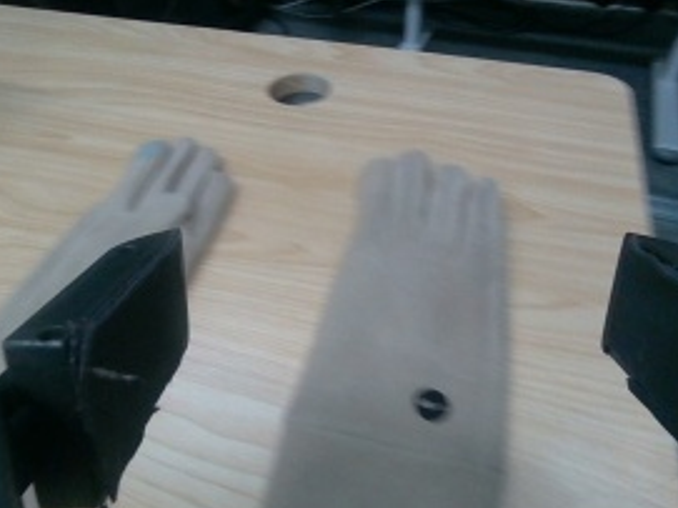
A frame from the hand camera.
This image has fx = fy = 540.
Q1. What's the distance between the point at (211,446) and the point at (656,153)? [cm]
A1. 139.6 cm

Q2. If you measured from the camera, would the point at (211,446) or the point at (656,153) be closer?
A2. the point at (211,446)

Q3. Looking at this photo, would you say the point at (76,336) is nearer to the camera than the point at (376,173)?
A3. yep

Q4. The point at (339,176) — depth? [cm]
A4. 35.1 cm

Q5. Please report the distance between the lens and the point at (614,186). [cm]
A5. 33.7 cm

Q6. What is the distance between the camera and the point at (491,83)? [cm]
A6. 42.7 cm

